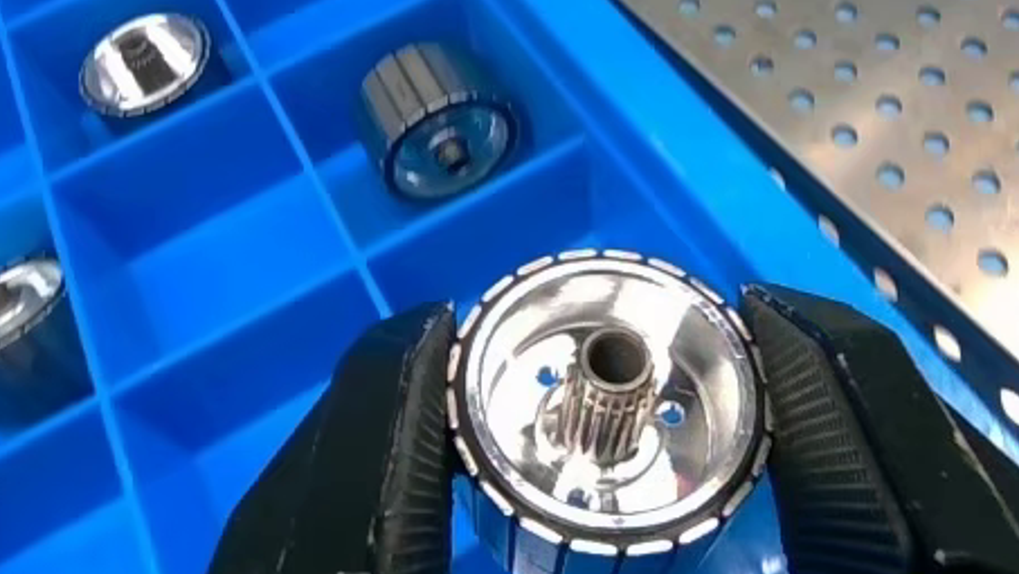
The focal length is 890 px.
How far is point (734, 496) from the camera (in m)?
0.089
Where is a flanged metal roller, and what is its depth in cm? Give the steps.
Position in the image: (608, 408)
Opposite edges: (460, 455), (763, 388)
Span in the image = √((763 − 460)² + (455 − 388)²) = 310 px
True span ≈ 3.3 cm
Depth = focal length × true span ÷ span in the image = 890 × 3.3 ÷ 310 = 9.5 cm
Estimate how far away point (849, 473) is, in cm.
7.3
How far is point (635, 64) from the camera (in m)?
0.153
